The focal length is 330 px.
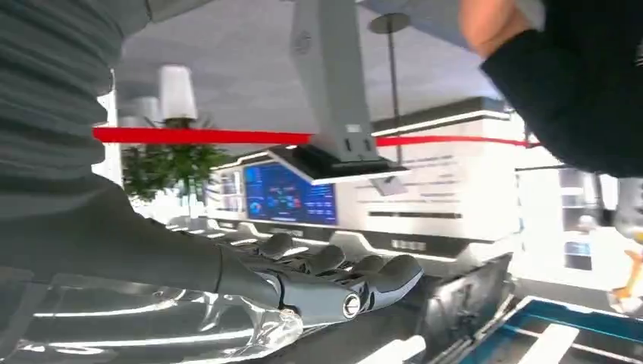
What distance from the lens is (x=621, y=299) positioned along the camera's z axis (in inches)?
52.81

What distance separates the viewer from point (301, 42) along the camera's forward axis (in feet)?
4.177

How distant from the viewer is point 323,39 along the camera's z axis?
119.7cm

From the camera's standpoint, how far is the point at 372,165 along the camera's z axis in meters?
1.241

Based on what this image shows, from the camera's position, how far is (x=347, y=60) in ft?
4.131

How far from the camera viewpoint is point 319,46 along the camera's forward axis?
1.191 m

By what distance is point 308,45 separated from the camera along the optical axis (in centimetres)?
124.5

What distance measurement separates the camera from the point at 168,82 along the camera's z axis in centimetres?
273.8

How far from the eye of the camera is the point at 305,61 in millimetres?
1263
